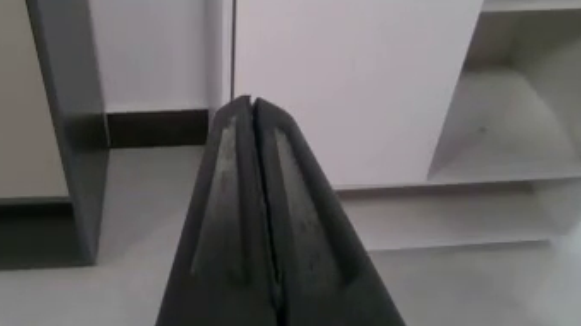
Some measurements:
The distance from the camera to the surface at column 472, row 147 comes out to 24 in.
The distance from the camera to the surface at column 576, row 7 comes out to 21 in.
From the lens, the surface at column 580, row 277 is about 26 in away.
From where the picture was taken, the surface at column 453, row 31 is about 18 in away.
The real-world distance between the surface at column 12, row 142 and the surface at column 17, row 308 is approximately 7 in.
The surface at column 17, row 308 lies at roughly 21 in from the camera.
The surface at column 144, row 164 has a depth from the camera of 28 in.
